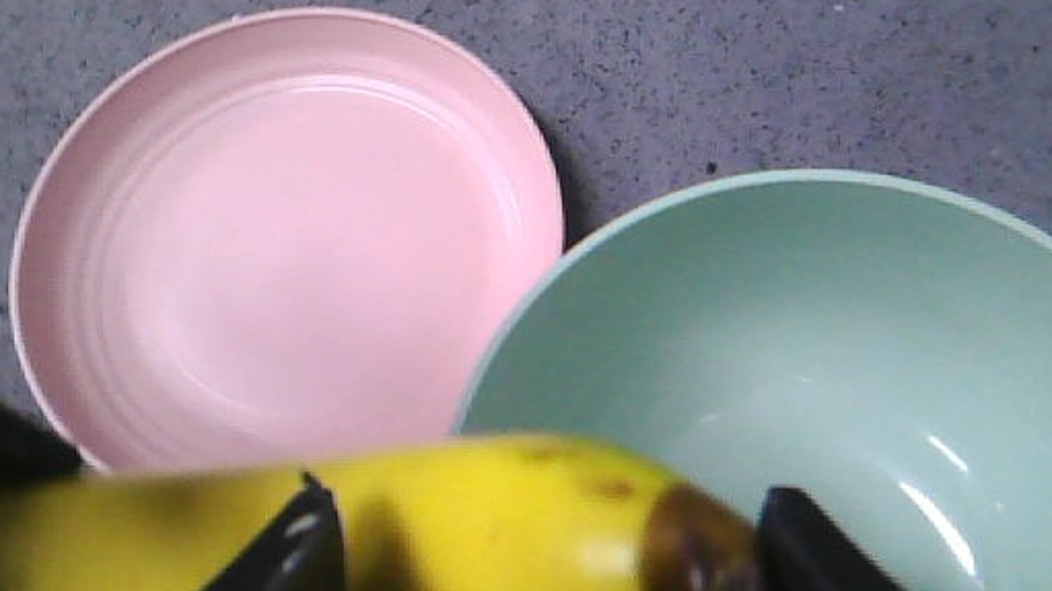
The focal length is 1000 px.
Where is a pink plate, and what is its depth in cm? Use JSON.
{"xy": [285, 233], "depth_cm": 37.9}
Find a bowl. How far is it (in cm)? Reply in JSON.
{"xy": [871, 342], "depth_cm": 31.6}
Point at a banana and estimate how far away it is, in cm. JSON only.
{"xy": [550, 589], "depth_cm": 10.5}
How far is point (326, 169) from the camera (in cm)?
39.0
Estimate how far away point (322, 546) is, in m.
0.100
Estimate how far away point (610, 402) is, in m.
0.312
